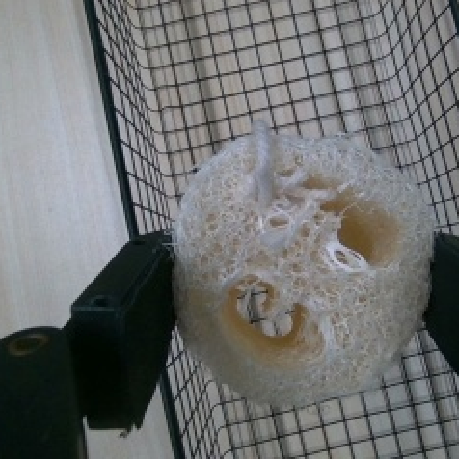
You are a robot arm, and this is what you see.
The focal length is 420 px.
Judging by the image, which way, down or up, should the pale loofah sponge go to reach the basket at (330, 66)?
Answer:
Up.
Seen from the camera, does the pale loofah sponge appear farther or closer than the basket at (330, 66)?
Answer:
Closer.
Compared with 13 centimeters, is the pale loofah sponge narrower? Return a boolean.
Answer:
True
Right or left: which way would the basket at (330, 66) need to move to be horizontally centred in the frame?
Answer:
Left.
